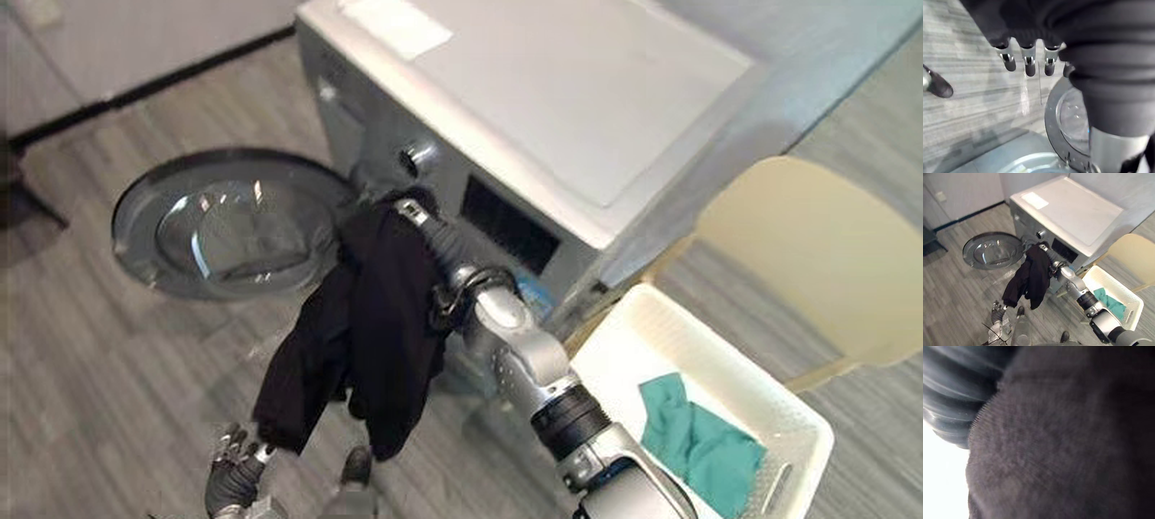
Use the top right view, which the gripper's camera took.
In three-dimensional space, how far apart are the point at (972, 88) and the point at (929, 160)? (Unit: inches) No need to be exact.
Roughly 13 inches.
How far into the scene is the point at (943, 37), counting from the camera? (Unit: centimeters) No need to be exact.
Roughly 52 centimeters.
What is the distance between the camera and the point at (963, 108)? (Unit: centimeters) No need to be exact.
That's 58 centimeters.
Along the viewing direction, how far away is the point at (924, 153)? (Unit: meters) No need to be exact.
It's 0.50 meters away.
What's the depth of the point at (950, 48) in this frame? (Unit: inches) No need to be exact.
Its depth is about 21 inches.
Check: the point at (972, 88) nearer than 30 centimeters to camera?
No.
